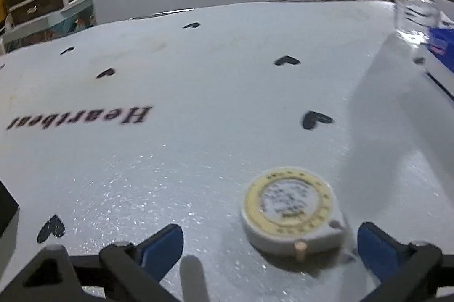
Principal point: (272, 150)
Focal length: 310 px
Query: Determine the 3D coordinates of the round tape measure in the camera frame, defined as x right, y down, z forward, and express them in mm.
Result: (10, 34, 156)
